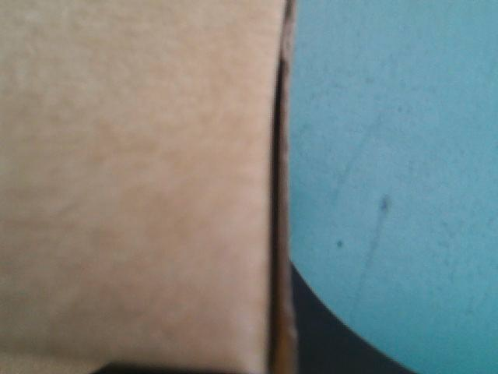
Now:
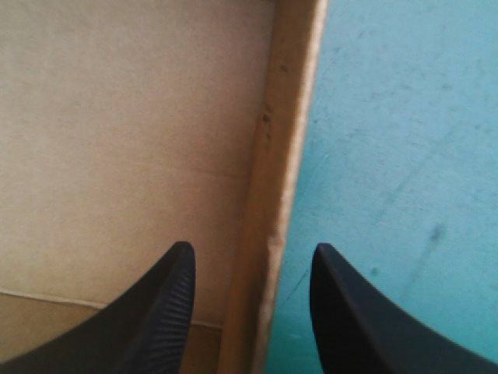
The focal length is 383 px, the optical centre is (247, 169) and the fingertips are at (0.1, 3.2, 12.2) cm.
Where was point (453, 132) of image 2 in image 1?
[381, 116]
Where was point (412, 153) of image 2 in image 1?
[351, 139]
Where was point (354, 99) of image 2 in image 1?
[298, 101]
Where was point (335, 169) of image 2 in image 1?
[293, 160]
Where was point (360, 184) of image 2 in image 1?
[315, 169]
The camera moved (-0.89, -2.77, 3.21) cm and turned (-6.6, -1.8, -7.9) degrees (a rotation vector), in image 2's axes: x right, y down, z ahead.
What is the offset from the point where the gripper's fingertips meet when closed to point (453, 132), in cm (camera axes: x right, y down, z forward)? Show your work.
Same point in image 1: (381, 116)
Lens distortion: small
With the camera's turn undone = (381, 116) rotated by (6.6, 1.8, 7.9) degrees = (407, 90)
Parallax in x = 407 - 453 = -46 px
Pixels from centre = 407 - 247 = 160 px
Depth = (focal length * move right - pixels from centre * move ahead) / parallax = (383 * (-0.89) - 160 * 3.21) / (-46) = (-340.87 - 513.6) / (-46) = -854.47 / (-46) = 18.6 cm
Right of the camera ~ 9.8 cm
Down from the camera ~ -1.7 cm
From the fingertips = (right, down, depth) - fingertips = (9.8, -1.7, 18.6) - (0.1, 3.2, 12.2) = (9.7, -4.9, 6.4) cm
Would the fingertips close on that exact spot? no
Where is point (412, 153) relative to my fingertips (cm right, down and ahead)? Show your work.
Same point in image 1: (351, 139)
Lens distortion: small
With the camera's turn undone = (351, 139) rotated by (6.6, 1.8, 7.9) degrees = (372, 110)
Parallax in y = 110 - 153 = -43 px
Pixels from centre = 110 - 169 = -59 px
Depth = (focal length * move down - pixels from centre * move ahead) / parallax = (383 * (-2.77) - (-59) * 3.21) / (-43) = (-1060.91 - (-189.39)) / (-43) = -871.52 / (-43) = 20.3 cm
Right of the camera ~ 8.6 cm
Down from the camera ~ -0.8 cm
From the fingertips = (right, down, depth) - fingertips = (8.6, -0.8, 20.3) - (0.1, 3.2, 12.2) = (8.5, -4.0, 8.1) cm
Would the fingertips close on that exact spot? no
